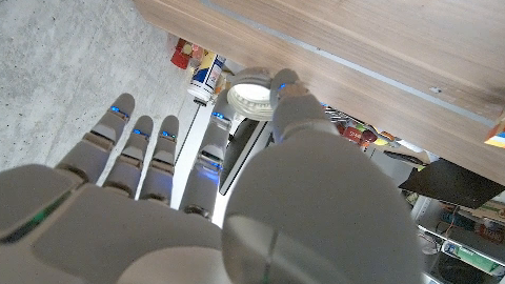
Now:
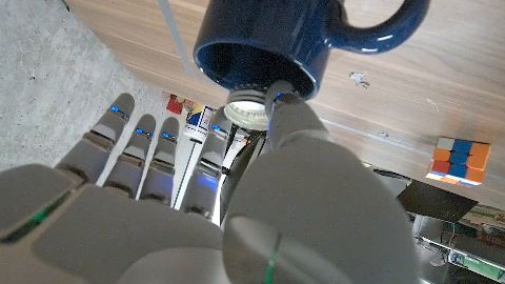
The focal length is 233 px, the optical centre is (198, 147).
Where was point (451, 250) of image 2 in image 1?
[446, 240]
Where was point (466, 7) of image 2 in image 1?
out of view
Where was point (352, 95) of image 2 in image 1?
[423, 18]
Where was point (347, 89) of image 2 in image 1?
[419, 8]
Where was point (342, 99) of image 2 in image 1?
[403, 28]
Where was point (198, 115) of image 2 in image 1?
[205, 71]
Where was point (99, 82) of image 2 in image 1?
[93, 4]
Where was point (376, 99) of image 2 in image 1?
[456, 23]
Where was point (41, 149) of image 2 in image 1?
[17, 72]
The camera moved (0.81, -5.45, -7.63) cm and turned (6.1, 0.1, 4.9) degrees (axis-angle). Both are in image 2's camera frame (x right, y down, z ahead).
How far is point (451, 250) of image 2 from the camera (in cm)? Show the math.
Same point in image 1: (446, 240)
Lens distortion: small, but non-square pixels can throw off triangulation
Estimated depth ≈ 181.5 cm
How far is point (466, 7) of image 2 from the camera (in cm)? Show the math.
Same point in image 1: out of view, so can't triangulate
Estimated depth ≈ 17.1 cm
